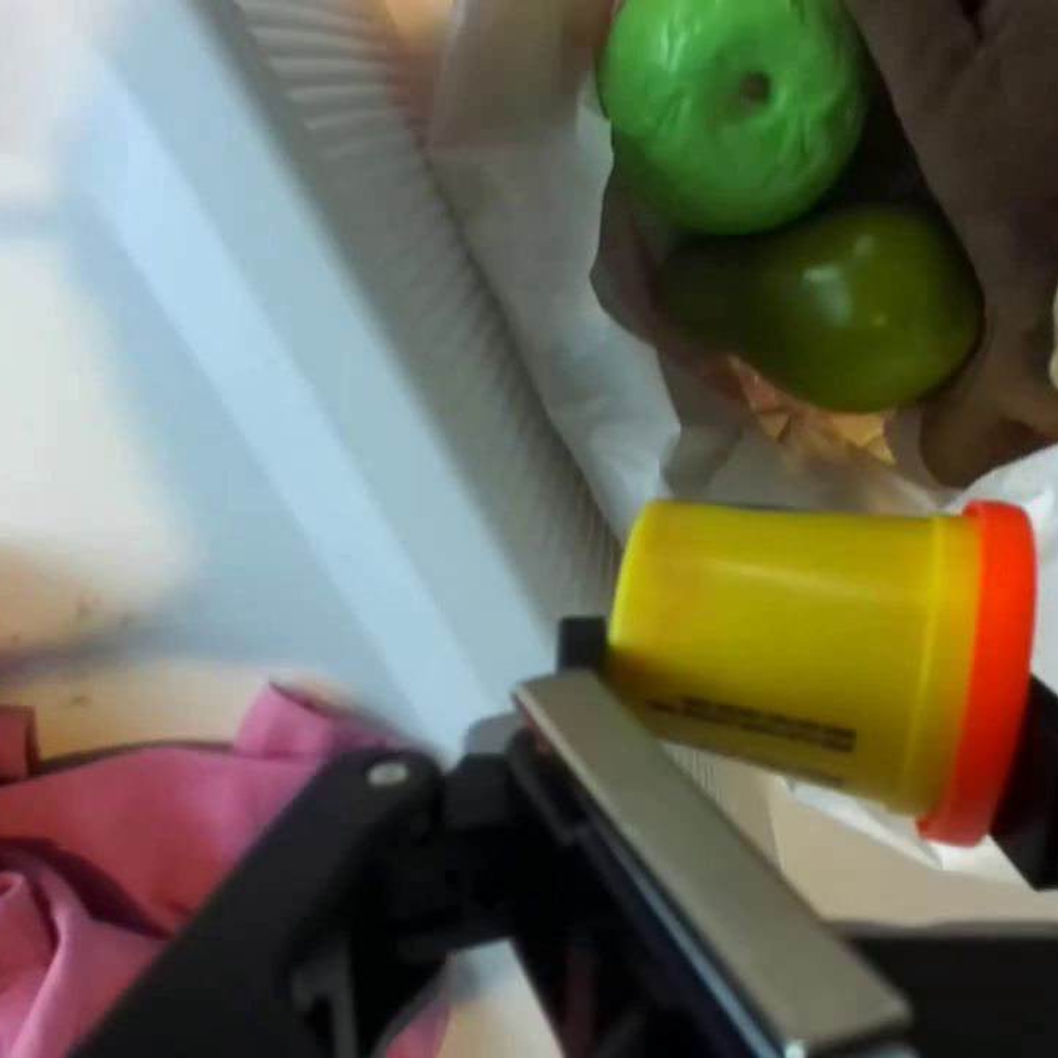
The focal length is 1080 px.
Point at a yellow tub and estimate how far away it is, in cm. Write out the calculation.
Pixel: (781, 631)
Edges: (609, 648), (1030, 677)
Size in pixels = √((1030 - 609)² + (677 - 648)²) = 422 px
Real size ≈ 5.2 cm
Depth = focal length · real size / size in pixels = 1080 · 5.2 / 422 = 13.3 cm
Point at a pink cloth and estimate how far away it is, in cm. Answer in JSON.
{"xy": [60, 839], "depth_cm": 24.4}
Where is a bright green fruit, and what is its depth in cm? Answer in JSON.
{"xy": [735, 112], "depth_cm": 29.1}
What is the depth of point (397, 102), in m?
0.302
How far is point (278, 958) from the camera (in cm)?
8.4
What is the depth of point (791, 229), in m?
0.312
